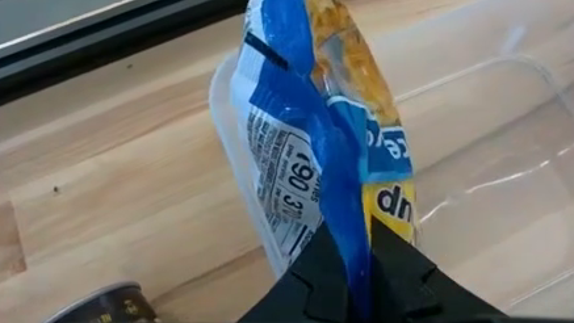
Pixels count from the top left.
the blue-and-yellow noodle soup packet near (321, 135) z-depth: 9cm
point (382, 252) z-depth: 8cm
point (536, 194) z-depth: 22cm
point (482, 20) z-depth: 26cm
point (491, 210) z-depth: 21cm
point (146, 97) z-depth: 24cm
